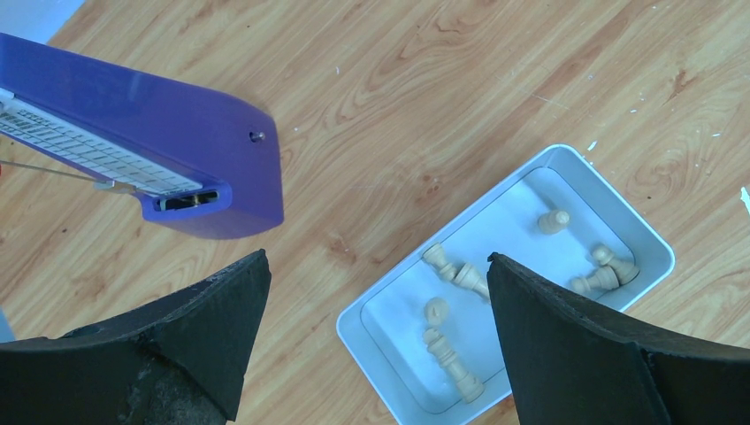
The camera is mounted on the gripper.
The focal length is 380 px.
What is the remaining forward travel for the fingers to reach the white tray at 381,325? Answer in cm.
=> 4.2 cm
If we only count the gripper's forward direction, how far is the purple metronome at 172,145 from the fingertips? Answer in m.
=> 0.100 m
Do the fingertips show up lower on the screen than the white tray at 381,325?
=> no
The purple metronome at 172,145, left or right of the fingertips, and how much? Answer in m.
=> 0.128 m left
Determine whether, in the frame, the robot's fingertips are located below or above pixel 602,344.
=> above
